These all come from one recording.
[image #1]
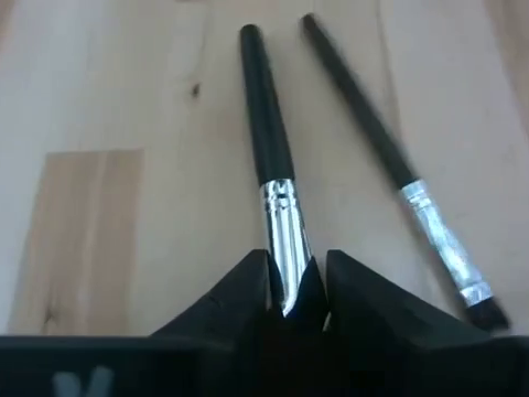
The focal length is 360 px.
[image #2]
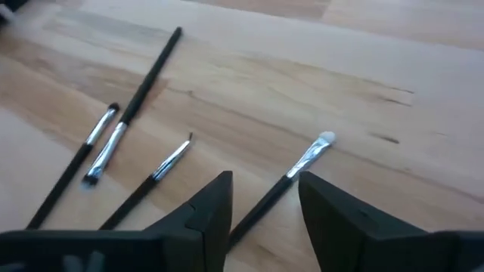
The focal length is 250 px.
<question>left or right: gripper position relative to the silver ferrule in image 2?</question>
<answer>right</answer>
